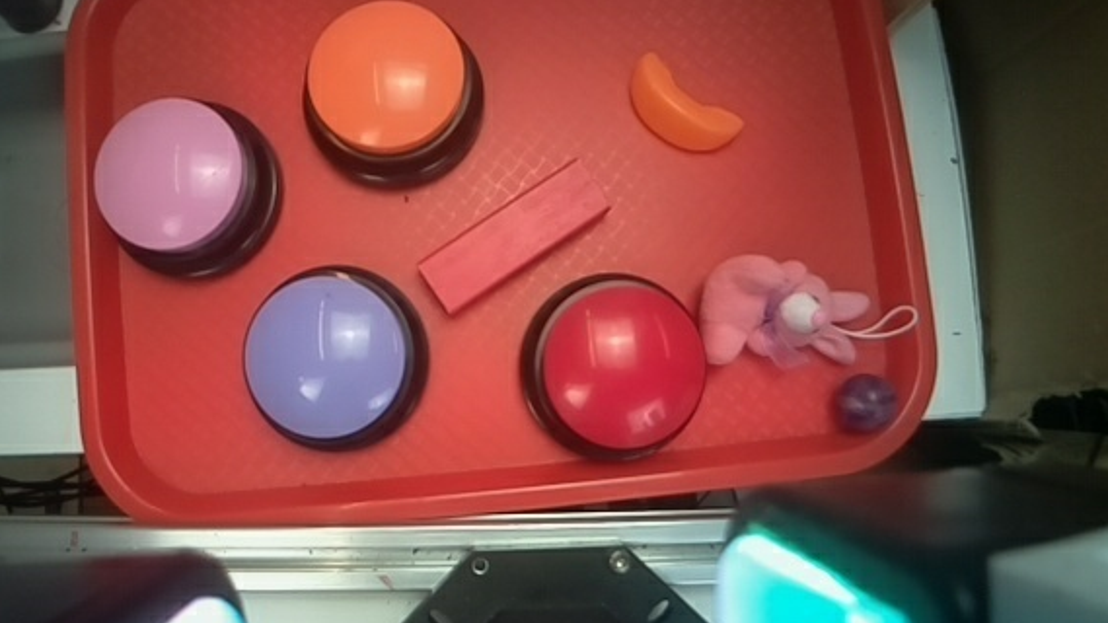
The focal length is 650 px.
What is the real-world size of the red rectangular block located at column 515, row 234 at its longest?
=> 3.5 in or so.
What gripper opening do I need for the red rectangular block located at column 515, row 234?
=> Somewhere near 1.2 in.
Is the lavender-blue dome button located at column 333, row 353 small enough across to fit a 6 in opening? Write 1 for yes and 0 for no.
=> 1
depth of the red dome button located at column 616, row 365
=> I'd estimate 10.6 in.
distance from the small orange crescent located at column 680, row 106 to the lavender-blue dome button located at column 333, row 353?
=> Roughly 7.9 in.
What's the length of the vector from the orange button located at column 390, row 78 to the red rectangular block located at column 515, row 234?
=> I'd say 3.4 in.
